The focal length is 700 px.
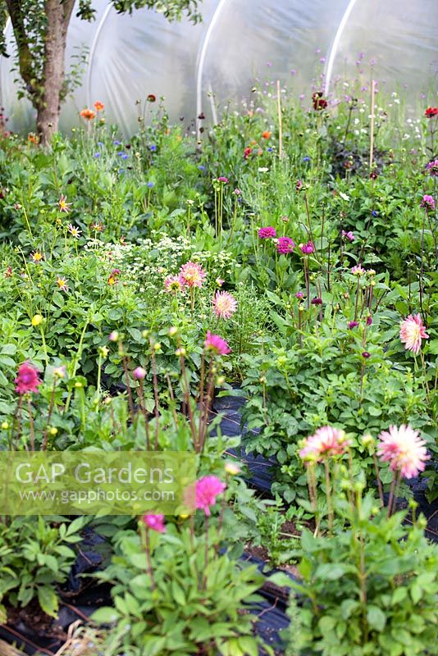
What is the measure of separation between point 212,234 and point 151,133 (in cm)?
247

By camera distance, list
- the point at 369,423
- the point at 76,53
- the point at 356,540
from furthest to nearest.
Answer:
the point at 76,53 > the point at 369,423 > the point at 356,540

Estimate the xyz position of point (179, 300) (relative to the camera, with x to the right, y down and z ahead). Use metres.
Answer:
(-0.18, -0.13, 3.26)

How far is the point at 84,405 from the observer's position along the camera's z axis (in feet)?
6.81

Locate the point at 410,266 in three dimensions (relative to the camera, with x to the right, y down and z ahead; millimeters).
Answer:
(1050, -335, 3840)

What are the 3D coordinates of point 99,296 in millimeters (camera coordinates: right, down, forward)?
(-537, -142, 3152)

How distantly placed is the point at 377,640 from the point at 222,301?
148 centimetres

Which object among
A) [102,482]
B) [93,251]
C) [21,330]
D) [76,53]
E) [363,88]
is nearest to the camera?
[102,482]

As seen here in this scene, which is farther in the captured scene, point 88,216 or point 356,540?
point 88,216

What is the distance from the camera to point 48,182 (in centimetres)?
439

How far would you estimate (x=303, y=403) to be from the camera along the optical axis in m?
2.30

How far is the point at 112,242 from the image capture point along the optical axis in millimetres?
4371

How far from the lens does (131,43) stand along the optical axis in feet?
27.6

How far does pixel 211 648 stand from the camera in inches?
60.1

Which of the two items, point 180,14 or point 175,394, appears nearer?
point 175,394

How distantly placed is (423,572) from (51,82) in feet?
20.7

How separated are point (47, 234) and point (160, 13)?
17.3 feet

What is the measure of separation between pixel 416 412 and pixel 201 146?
4802mm

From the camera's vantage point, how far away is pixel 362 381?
2244 millimetres

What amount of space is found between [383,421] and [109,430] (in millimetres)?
846

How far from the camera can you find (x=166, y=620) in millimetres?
1467

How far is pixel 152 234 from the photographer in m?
4.30

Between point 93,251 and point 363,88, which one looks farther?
point 363,88
